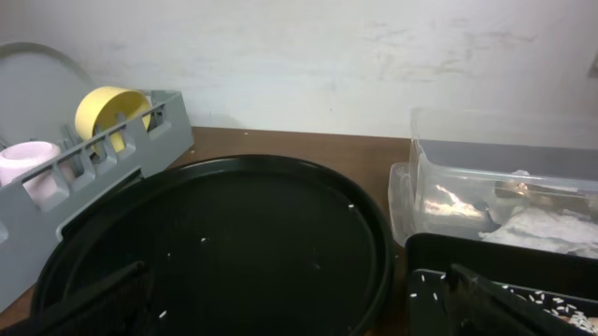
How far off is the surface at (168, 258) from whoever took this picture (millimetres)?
330
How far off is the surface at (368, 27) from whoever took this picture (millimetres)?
527
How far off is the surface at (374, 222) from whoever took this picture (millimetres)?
360
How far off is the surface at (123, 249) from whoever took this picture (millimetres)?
343
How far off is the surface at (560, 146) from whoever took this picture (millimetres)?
444
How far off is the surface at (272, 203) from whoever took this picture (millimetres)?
413
